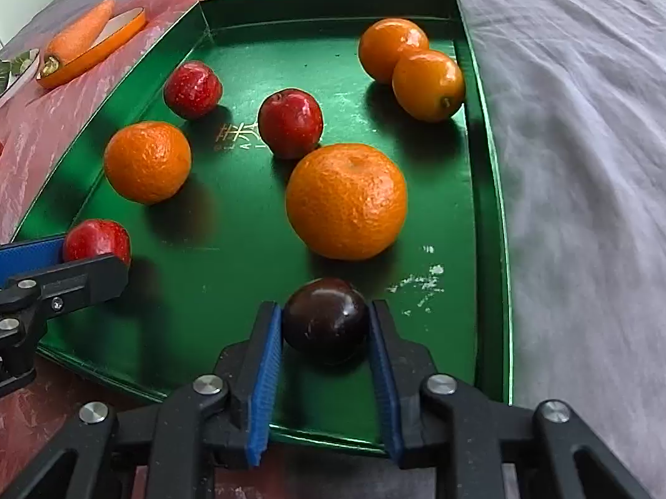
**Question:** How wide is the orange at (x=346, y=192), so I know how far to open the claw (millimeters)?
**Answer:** 43

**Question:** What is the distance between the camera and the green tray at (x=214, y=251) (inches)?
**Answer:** 6.4

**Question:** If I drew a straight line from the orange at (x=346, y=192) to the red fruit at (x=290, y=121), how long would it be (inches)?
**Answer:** 2.4

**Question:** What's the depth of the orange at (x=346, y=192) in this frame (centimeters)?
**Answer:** 12.9

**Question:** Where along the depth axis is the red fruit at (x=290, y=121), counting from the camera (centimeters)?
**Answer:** 17.2

